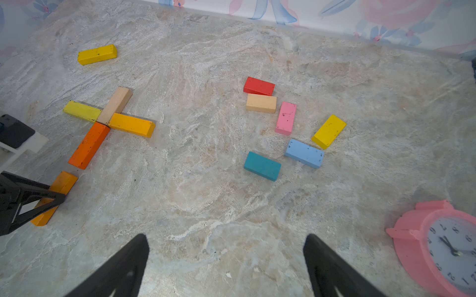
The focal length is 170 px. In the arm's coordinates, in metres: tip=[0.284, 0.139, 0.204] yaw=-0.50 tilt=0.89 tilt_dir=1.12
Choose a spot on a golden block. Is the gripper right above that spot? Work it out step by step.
Golden block: pixel (131, 124)
Where the gripper would land: (234, 234)
Gap right in the image ≈ -0.205 m
Gap up in the image ≈ 0.184 m
Image right, in the arm's axes = (cos(yaw), sin(yaw)) = (cos(-0.50), sin(-0.50)) = (0.878, -0.479)
Image up, in the arm's axes = (-sin(yaw), cos(yaw)) = (0.479, 0.878)
Move = gap right · image right + gap up · image up = -0.205 · (0.878, -0.479) + 0.184 · (0.479, 0.878) = (-0.092, 0.260) m
Goal = tip + move = (0.284, 0.139) + (-0.092, 0.260) = (0.192, 0.399) m
Length of the move = √((-0.092)² + 0.260²) = 0.276 m
Lined up (within 0.02 m)? 0.276 ≥ 0.02, so no
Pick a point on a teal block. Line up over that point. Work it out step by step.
Teal block: pixel (262, 166)
Where the gripper would land: (234, 234)
Gap right in the image ≈ 0.050 m
Gap up in the image ≈ 0.103 m
Image right, in the arm's axes = (cos(yaw), sin(yaw)) = (cos(-0.50), sin(-0.50)) = (0.878, -0.479)
Image up, in the arm's axes = (-sin(yaw), cos(yaw)) = (0.479, 0.878)
Move = gap right · image right + gap up · image up = 0.050 · (0.878, -0.479) + 0.103 · (0.479, 0.878) = (0.093, 0.066) m
Goal = tip + move = (0.284, 0.139) + (0.093, 0.066) = (0.377, 0.205) m
Length of the move = √(0.093² + 0.066²) = 0.114 m
Lined up already (within 0.02 m)? 0.114 ≥ 0.02, so no
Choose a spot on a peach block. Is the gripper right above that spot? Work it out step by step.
Peach block: pixel (261, 103)
Where the gripper would land: (234, 234)
Gap right in the image ≈ 0.056 m
Gap up in the image ≈ 0.227 m
Image right, in the arm's axes = (cos(yaw), sin(yaw)) = (cos(-0.50), sin(-0.50)) = (0.878, -0.479)
Image up, in the arm's axes = (-sin(yaw), cos(yaw)) = (0.479, 0.878)
Move = gap right · image right + gap up · image up = 0.056 · (0.878, -0.479) + 0.227 · (0.479, 0.878) = (0.158, 0.172) m
Goal = tip + move = (0.284, 0.139) + (0.158, 0.172) = (0.442, 0.311) m
Length of the move = √(0.158² + 0.172²) = 0.234 m
Lined up (within 0.02 m)? 0.234 ≥ 0.02, so no
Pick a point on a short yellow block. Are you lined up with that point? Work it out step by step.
Short yellow block: pixel (328, 131)
Where the gripper would land: (234, 234)
Gap right in the image ≈ 0.176 m
Gap up in the image ≈ 0.163 m
Image right, in the arm's axes = (cos(yaw), sin(yaw)) = (cos(-0.50), sin(-0.50)) = (0.878, -0.479)
Image up, in the arm's axes = (-sin(yaw), cos(yaw)) = (0.479, 0.878)
Move = gap right · image right + gap up · image up = 0.176 · (0.878, -0.479) + 0.163 · (0.479, 0.878) = (0.233, 0.059) m
Goal = tip + move = (0.284, 0.139) + (0.233, 0.059) = (0.517, 0.198) m
Length of the move = √(0.233² + 0.059²) = 0.240 m
Lined up (within 0.02 m)? 0.240 ≥ 0.02, so no
